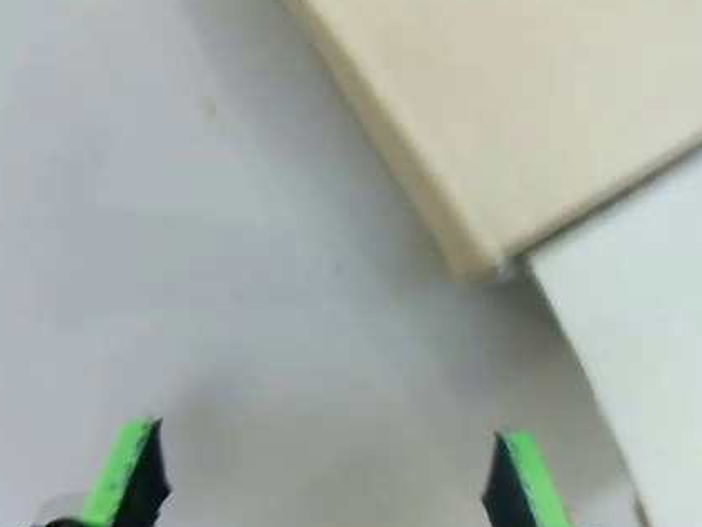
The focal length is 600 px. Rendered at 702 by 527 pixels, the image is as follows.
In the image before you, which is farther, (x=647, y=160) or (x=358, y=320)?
(x=358, y=320)

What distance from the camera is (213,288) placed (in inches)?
10.18

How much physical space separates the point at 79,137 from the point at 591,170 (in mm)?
226

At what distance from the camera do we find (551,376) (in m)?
0.252

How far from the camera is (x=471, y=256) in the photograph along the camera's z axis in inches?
6.18

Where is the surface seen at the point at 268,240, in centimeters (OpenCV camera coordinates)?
(-3.5, -1.0, 25.8)

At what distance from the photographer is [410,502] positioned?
0.833 feet

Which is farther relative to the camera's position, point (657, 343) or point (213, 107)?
point (213, 107)

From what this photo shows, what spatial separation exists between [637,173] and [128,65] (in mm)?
225

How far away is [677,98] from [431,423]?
166mm

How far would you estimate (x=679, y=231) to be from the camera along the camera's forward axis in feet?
0.476

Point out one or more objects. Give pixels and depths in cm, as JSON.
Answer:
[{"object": "box", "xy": [546, 50], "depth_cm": 15.0}]

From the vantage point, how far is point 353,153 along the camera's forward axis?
0.257 meters

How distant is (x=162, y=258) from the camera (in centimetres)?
26.0

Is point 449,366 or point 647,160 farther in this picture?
point 449,366

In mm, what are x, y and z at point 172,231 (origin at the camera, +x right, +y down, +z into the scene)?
(-79, -14, 260)

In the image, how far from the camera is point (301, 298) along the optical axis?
25.7cm

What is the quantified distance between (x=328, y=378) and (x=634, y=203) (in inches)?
6.04
